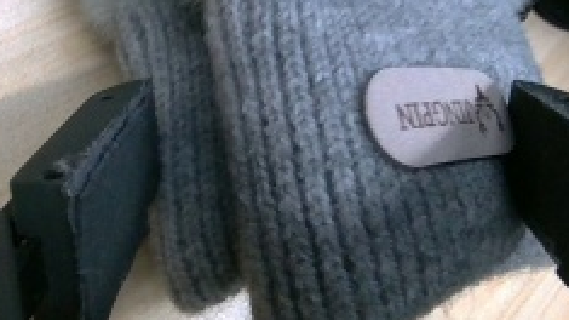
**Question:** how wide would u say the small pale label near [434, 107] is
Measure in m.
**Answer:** 0.024 meters

